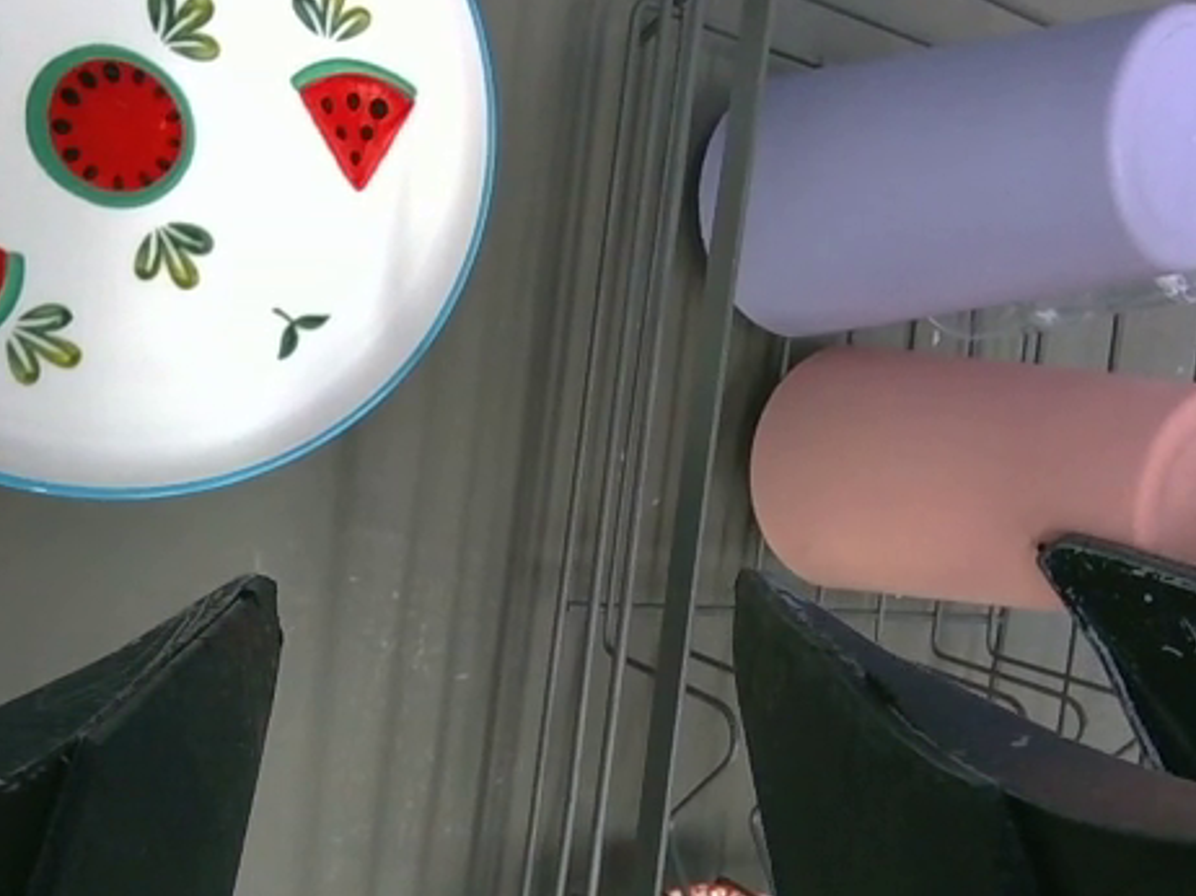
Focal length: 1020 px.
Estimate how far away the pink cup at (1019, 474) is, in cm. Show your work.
Physical size ~ 6.8 cm
Edge pixels: (1005, 604), (1031, 367)
Size in the image = sqrt((1031 - 1005)**2 + (604 - 367)**2) = 238 px
Distance = focal length * physical size / size in the image = 1020 * 6.8 / 238 = 29.1 cm
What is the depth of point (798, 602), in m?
0.129
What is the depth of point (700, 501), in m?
0.235
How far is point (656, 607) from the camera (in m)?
0.361
